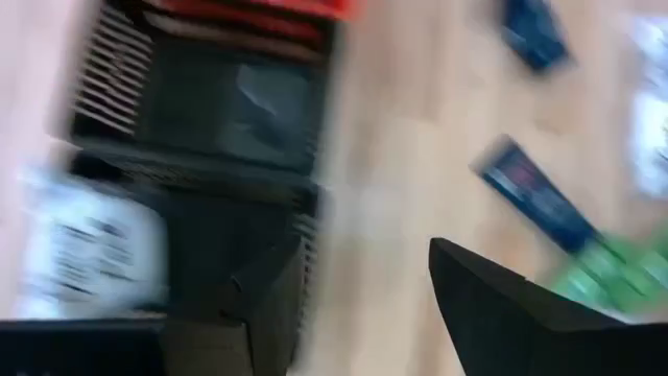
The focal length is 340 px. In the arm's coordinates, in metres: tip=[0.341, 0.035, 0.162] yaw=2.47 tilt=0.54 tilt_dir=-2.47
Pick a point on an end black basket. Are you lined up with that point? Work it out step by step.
End black basket: pixel (214, 235)
Where the gripper would land: (324, 251)
Error right in the picture ≈ -0.081 m
Error up in the picture ≈ 0.012 m
Picture right, in the arm's axes = (cos(yaw), sin(yaw)) = (cos(2.47), sin(2.47)) = (-0.783, 0.622)
Picture up, in the arm's axes = (-sin(yaw), cos(yaw)) = (-0.622, -0.783)
Move = error right × picture right + error up × picture up = -0.081 × (-0.783, 0.622) + 0.012 × (-0.622, -0.783) = (0.056, -0.060) m
Goal = tip + move = (0.341, 0.035) + (0.056, -0.060) = (0.397, -0.025) m
Distance to move = √(0.056² + (-0.060)²) = 0.082 m
Lined up (within 0.02 m)? 0.082 ≥ 0.02, so no
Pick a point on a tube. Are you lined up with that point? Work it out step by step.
Tube: pixel (533, 198)
Where the gripper would land: (324, 251)
Error right in the picture ≈ 0.168 m
Error up in the picture ≈ 0.040 m
Picture right, in the arm's axes = (cos(yaw), sin(yaw)) = (cos(2.47), sin(2.47)) = (-0.783, 0.622)
Picture up, in the arm's axes = (-sin(yaw), cos(yaw)) = (-0.622, -0.783)
Move = error right × picture right + error up × picture up = 0.168 × (-0.783, 0.622) + 0.040 × (-0.622, -0.783) = (-0.156, 0.073) m
Goal = tip + move = (0.341, 0.035) + (-0.156, 0.073) = (0.185, 0.108) m
Distance to move = √((-0.156)² + 0.073²) = 0.172 m
Lined up (within 0.02 m)? 0.172 ≥ 0.02, so no
